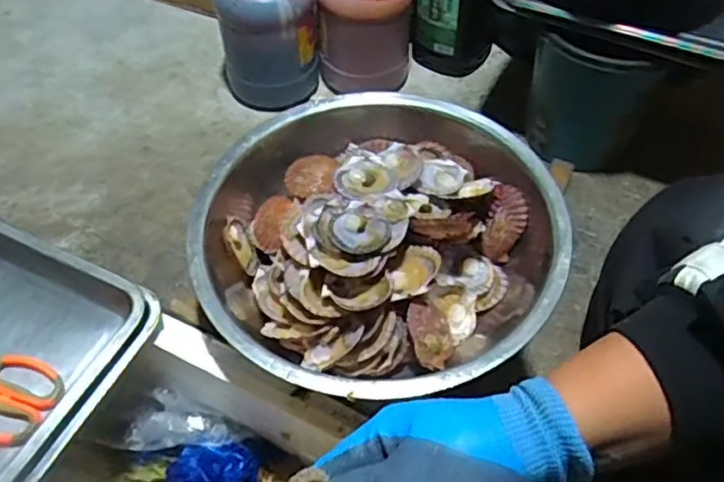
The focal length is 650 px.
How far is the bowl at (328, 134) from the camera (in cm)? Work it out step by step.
Edge pixels: (186, 246), (573, 246)
Real span ≈ 41.2 cm
Span in pixels = 573 - 186 = 387 px
Depth = focal length × real span / span in pixels = 650 × 41.2 / 387 = 69.2 cm
